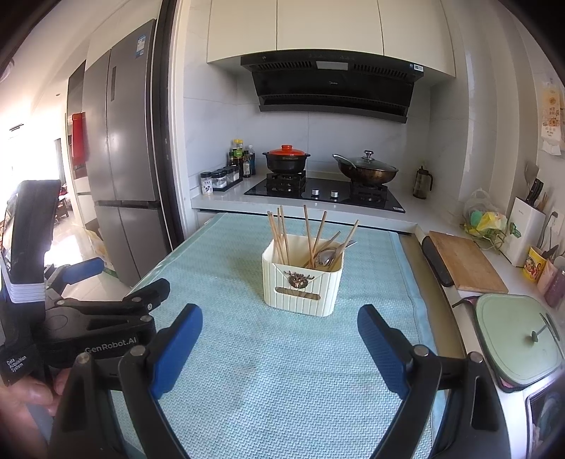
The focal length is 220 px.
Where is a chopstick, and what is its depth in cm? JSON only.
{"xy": [342, 247], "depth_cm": 45.2}
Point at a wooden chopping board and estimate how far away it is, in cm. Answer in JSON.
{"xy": [465, 250], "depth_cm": 52.4}
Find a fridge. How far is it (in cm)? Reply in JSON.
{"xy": [118, 136], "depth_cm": 84.9}
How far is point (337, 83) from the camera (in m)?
0.88
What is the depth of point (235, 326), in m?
0.43
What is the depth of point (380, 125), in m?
1.07
